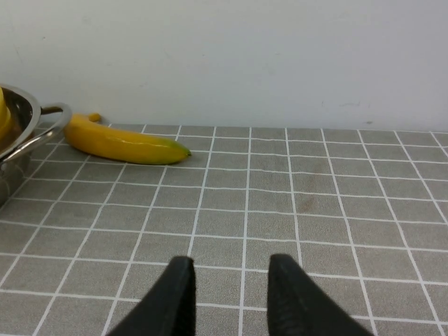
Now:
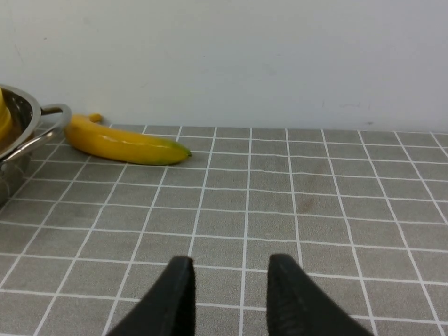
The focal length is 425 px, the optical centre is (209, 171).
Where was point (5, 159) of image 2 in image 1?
[5, 159]
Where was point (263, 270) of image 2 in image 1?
[263, 270]
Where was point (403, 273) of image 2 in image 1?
[402, 273]
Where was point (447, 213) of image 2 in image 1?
[447, 213]
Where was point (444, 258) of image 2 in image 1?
[443, 258]
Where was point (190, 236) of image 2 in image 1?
[189, 236]
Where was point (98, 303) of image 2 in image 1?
[97, 303]
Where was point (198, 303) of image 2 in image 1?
[198, 303]
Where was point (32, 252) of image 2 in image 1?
[31, 252]
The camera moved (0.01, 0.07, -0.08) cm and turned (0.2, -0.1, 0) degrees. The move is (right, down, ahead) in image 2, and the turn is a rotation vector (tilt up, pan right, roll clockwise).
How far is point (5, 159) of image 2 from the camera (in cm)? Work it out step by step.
Match in image 1: (5, 159)
Lens distortion: small
With the camera's turn undone = (5, 159) rotated by (-0.2, 0.1, 0) degrees = (6, 160)
Disparity in x = 6 − 5 = 1 px, too small to triangulate
Depth by eye ≈ 33.9 cm
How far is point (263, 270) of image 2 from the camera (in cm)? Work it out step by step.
Match in image 1: (263, 270)
Lens distortion: small
With the camera's turn undone = (263, 270) rotated by (-0.2, 0.1, 0) degrees = (264, 272)
Disparity in y = 272 − 270 = 2 px, too small to triangulate
Depth by eye ≈ 32.6 cm
